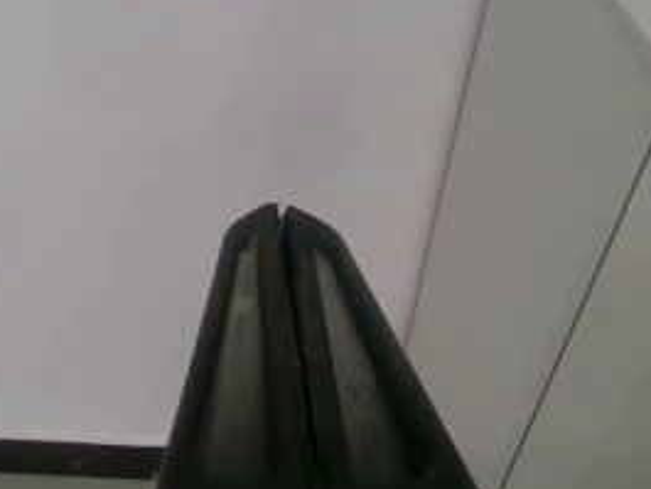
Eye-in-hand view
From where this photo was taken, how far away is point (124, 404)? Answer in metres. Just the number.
1.007
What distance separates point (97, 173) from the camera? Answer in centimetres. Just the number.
78.3
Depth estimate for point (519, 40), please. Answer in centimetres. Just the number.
61.5
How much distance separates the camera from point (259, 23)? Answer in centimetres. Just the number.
70.6
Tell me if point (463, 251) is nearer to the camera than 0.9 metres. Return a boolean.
true
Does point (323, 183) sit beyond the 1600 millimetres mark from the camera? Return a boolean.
false
